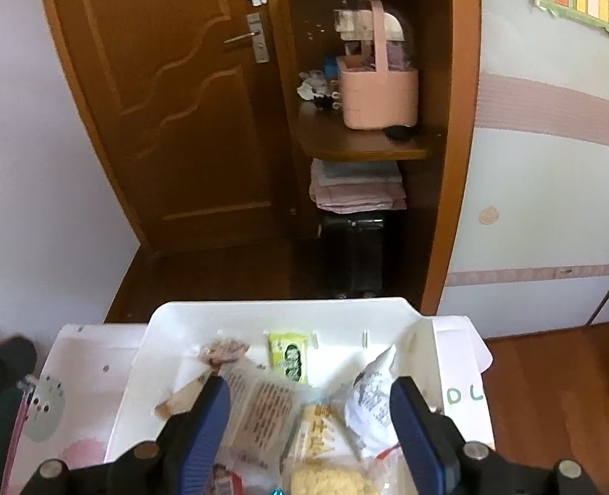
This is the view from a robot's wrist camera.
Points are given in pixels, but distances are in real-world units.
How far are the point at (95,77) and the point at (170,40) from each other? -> about 36.1 cm
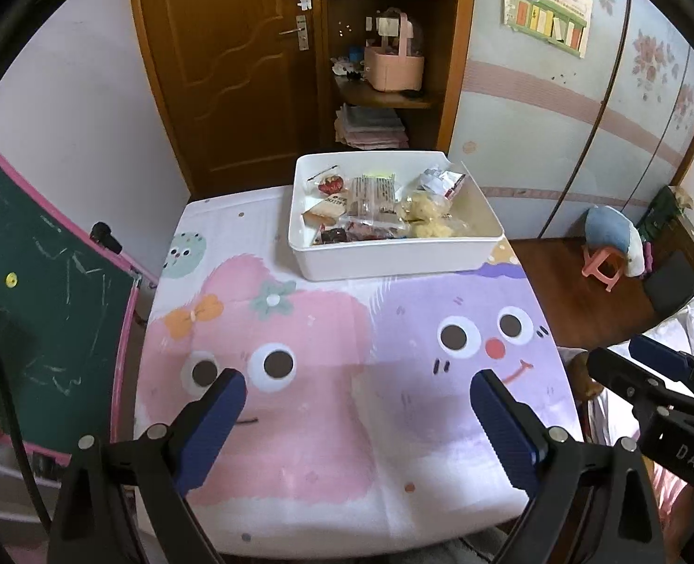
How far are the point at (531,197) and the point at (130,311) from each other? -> about 160.4 cm
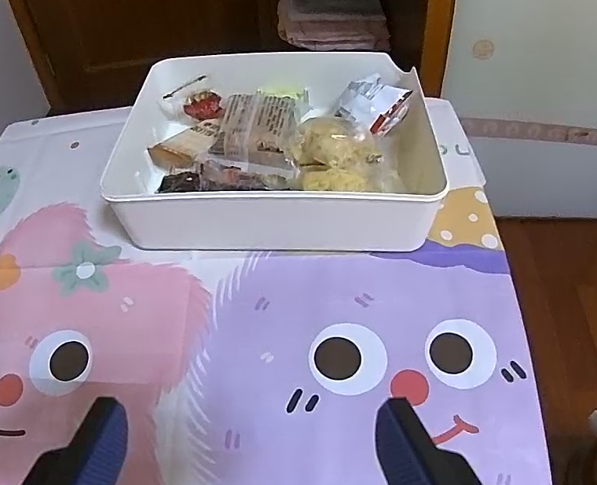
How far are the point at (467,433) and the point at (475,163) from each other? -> about 32.5 cm
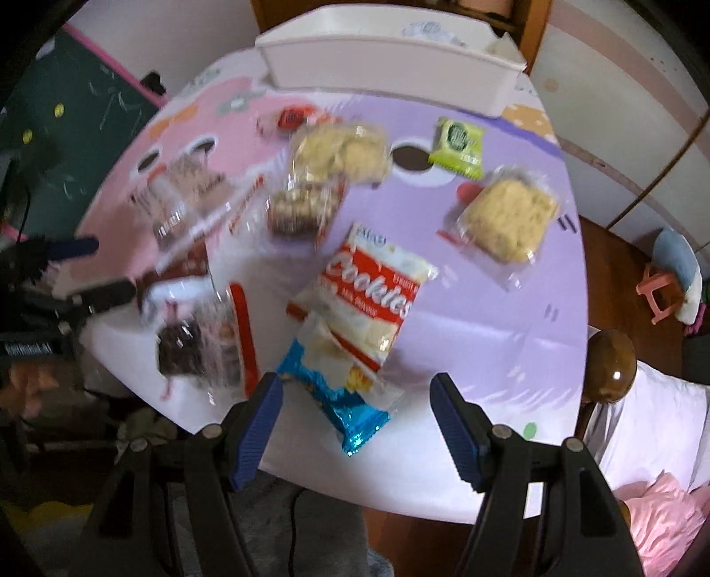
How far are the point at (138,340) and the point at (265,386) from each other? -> about 17.5 cm
